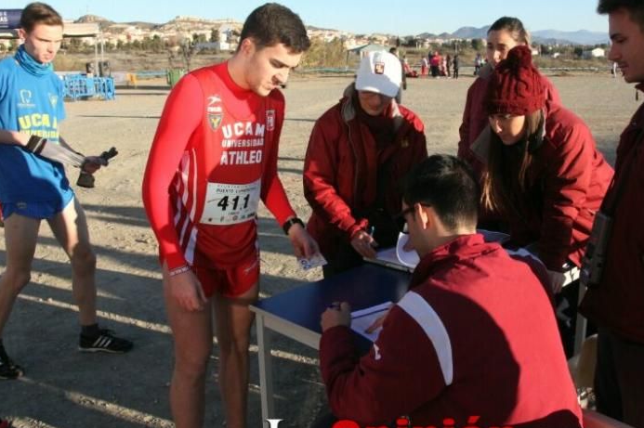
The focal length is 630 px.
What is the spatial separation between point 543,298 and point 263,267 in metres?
4.11

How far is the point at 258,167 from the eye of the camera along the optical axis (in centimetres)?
266

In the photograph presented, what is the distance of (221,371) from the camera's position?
2.91m

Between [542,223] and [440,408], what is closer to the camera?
[440,408]

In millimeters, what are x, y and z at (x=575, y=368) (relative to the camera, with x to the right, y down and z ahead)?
(1089, 661, 2707)

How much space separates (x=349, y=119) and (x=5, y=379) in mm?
2625

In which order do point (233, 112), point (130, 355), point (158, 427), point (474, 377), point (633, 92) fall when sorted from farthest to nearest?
point (633, 92) > point (130, 355) > point (158, 427) > point (233, 112) > point (474, 377)

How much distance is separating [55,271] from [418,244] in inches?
185

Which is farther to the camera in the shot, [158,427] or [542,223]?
[158,427]

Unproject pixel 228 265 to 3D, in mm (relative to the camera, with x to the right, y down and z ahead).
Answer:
(-388, 214, 2645)

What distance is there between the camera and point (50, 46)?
374cm

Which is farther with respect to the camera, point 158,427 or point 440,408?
point 158,427

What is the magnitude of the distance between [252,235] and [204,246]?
0.24m

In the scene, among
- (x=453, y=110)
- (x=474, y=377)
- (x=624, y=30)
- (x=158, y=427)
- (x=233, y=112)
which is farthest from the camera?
(x=453, y=110)

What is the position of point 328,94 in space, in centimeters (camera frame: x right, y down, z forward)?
(25, -456, 2390)

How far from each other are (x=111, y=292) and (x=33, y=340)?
0.86m

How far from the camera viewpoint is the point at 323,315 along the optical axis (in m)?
2.08

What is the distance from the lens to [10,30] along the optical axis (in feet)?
69.1

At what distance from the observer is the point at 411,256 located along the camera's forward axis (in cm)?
304

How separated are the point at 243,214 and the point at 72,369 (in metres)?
2.12

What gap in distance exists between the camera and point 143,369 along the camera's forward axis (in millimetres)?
4052

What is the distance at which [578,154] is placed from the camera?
271 cm

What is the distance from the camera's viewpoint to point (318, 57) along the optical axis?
41636 millimetres
